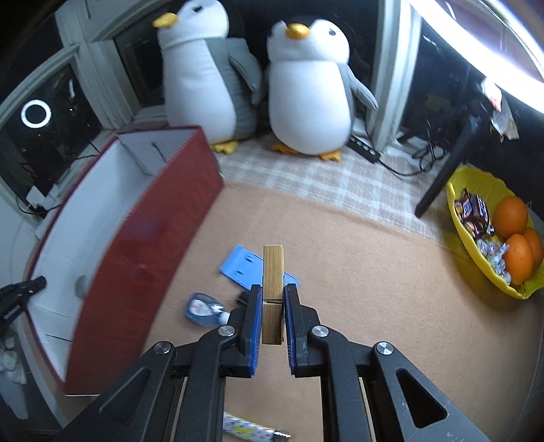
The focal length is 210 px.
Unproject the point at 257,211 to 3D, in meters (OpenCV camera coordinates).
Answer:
(-0.019, -0.030, 0.259)

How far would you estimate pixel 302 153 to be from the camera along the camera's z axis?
309mm

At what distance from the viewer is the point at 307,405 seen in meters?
0.148

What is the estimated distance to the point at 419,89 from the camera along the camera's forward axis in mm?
201

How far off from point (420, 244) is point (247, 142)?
0.310 metres

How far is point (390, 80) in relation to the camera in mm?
197

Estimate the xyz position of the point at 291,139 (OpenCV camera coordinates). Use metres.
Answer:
(0.026, -0.137, 0.276)

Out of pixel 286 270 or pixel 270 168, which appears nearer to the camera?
pixel 286 270

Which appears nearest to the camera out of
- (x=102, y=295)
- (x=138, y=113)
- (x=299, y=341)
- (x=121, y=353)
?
(x=299, y=341)

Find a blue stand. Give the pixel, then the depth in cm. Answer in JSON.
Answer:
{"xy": [240, 267], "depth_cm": 22.1}

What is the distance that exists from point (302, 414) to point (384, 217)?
24.3 cm

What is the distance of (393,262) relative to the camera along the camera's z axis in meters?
0.210

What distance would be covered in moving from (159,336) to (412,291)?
286mm

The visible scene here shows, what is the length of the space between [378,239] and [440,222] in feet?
0.377

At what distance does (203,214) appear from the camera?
25.5cm

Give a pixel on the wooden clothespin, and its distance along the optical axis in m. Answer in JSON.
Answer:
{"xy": [273, 286], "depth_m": 0.115}

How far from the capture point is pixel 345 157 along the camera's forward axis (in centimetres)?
30.0

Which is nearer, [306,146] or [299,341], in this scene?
[299,341]

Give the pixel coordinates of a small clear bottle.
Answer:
(204, 310)

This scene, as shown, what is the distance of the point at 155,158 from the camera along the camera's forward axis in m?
0.272
